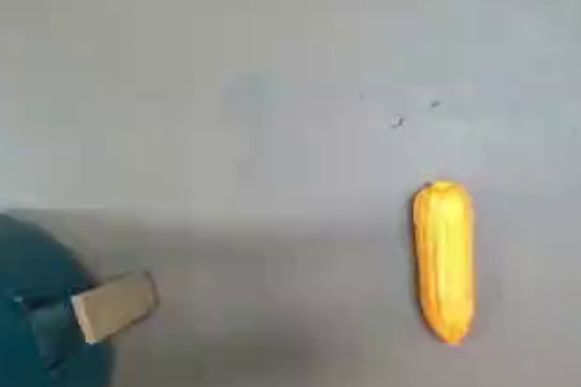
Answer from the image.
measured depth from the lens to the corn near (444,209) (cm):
54
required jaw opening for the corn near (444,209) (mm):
44
